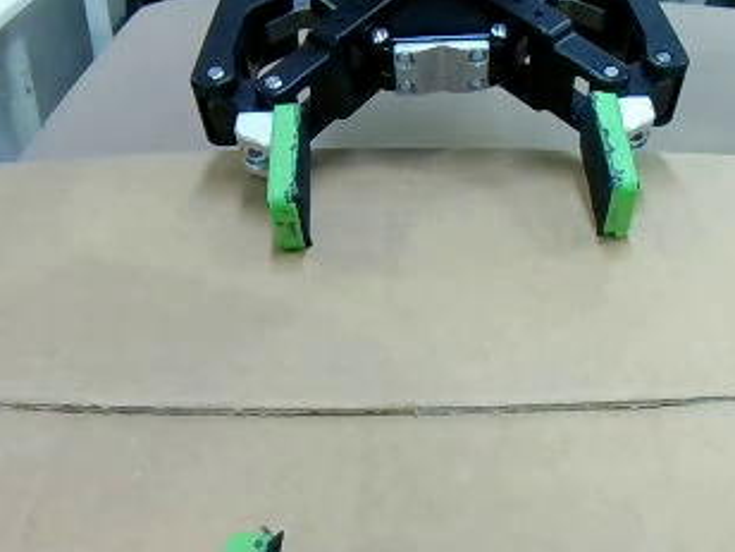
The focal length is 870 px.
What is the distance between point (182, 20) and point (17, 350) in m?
0.586

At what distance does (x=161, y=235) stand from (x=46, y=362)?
5.7cm

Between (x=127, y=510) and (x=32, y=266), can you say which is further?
(x=32, y=266)

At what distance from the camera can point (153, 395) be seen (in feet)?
0.620

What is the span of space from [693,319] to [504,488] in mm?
75

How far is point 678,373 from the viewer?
0.186 m

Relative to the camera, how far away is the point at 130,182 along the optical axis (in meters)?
0.271

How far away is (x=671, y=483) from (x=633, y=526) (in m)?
0.014

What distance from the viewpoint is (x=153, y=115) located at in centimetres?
57.7

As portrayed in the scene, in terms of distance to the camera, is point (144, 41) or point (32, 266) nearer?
point (32, 266)

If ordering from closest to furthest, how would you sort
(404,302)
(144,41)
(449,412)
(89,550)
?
(89,550), (449,412), (404,302), (144,41)

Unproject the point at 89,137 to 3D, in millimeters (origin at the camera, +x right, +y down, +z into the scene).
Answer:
(-186, -94, 557)

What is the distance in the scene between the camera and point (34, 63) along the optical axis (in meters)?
1.316

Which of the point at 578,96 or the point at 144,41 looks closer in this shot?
the point at 578,96

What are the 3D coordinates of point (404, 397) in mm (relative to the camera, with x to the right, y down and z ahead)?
(8, 26, 185)

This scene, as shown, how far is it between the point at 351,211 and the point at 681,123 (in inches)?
13.91

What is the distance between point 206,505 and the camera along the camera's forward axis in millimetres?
162

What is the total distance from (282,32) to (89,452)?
0.528ft

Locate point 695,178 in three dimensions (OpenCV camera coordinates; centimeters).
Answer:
(10.4, -3.3, 26.2)

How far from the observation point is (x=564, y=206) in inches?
9.84

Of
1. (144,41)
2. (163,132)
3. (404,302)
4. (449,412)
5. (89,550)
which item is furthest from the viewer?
(144,41)

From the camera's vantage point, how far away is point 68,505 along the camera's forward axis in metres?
0.164

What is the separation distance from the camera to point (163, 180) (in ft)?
0.886
